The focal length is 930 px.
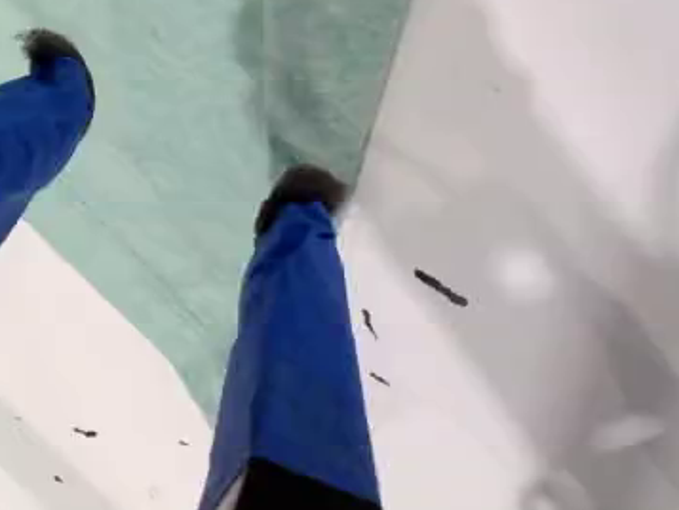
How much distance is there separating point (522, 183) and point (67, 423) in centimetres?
18.6

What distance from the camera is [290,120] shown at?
0.23m

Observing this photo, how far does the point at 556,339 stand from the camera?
0.760ft

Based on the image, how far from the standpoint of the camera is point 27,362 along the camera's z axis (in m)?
0.32

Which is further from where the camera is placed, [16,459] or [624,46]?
[16,459]

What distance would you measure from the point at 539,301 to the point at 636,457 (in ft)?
0.15

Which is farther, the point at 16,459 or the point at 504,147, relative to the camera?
the point at 16,459

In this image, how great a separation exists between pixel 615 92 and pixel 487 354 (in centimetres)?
7.3

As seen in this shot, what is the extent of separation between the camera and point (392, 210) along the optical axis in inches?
9.30

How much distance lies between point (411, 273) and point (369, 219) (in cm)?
1.7

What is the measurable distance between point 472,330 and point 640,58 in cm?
7.7

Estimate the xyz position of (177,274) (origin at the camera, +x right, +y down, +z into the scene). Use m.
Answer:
(-0.048, 0.006, 0.274)

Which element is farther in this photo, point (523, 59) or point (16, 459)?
point (16, 459)

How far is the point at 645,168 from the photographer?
0.21 m

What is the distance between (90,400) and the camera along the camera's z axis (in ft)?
1.02

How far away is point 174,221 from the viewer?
0.875 feet

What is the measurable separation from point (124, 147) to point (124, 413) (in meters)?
0.09

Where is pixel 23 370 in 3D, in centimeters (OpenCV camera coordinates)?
(-11.2, 4.1, 32.2)

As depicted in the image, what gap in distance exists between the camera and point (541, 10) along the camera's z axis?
0.670 feet

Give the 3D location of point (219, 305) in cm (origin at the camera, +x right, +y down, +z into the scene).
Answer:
(-3.5, 1.5, 27.0)

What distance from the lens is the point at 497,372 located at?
0.24 m
